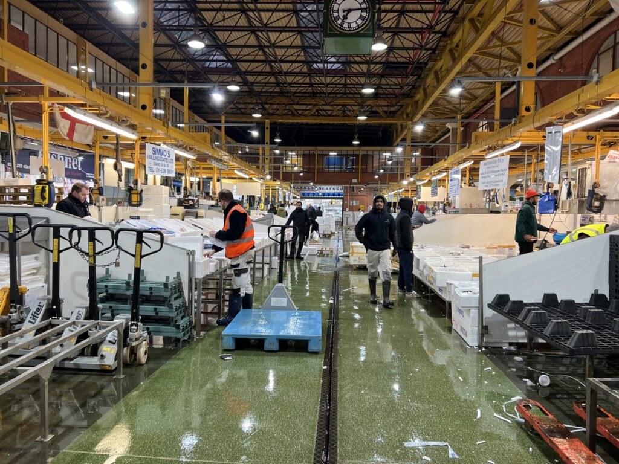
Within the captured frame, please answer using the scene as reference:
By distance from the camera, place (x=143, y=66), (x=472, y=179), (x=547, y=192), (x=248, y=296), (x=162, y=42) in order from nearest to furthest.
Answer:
(x=248, y=296)
(x=547, y=192)
(x=143, y=66)
(x=162, y=42)
(x=472, y=179)

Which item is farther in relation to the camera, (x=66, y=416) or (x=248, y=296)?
(x=248, y=296)

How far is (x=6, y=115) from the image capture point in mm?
8289

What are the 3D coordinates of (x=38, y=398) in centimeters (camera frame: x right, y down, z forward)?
(-216, 133, 309)

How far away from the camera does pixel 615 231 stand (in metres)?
4.22

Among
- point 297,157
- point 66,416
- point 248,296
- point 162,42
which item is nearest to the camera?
point 66,416

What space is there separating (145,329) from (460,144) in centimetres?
1163

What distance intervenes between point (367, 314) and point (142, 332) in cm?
320

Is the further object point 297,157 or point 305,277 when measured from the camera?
point 297,157

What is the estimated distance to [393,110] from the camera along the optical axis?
73.9 ft

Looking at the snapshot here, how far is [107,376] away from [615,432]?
3.91m

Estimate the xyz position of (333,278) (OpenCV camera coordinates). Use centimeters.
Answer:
(54, 105, 878)

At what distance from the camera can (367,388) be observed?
3387mm

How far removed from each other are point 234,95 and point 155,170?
12225 mm

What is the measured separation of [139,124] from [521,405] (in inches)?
312

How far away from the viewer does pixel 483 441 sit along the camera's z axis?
2611 millimetres

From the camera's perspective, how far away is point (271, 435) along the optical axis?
2639mm

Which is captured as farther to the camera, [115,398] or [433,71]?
[433,71]

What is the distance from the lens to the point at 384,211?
6.21 m

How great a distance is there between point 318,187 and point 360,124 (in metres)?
7.49

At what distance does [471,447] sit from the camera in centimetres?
254

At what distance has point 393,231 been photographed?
6227mm

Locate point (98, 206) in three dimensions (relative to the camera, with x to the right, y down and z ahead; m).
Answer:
(-4.24, -0.52, 7.82)
